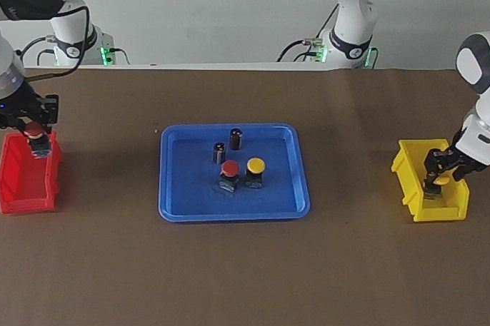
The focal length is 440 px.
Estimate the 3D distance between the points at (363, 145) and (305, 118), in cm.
16.2
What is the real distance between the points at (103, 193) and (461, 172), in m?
0.78
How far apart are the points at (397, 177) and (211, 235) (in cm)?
46.3
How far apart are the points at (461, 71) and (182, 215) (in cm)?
60.6
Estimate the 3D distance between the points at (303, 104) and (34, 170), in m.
0.70
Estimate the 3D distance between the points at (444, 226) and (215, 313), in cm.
54.0
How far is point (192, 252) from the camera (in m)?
0.92
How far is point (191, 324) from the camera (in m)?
0.84
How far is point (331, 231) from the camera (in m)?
0.96
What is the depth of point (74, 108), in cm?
115.1
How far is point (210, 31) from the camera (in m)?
1.92
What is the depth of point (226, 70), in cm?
124.5
